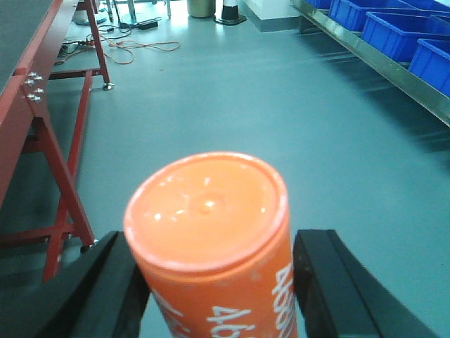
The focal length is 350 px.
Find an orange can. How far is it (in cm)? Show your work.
Location: (211, 233)
Endpoints: (132, 252), (291, 242)
Size in the image = sqrt((291 - 132)^2 + (252 - 242)^2) = 159 px
Actual size ≈ 4.4 cm
Distance = focal length * actual size / size in the image = 350 * 4.4 / 159 = 9.7 cm
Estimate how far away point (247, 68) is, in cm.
249.4
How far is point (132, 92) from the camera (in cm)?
227.2
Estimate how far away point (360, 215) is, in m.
1.515
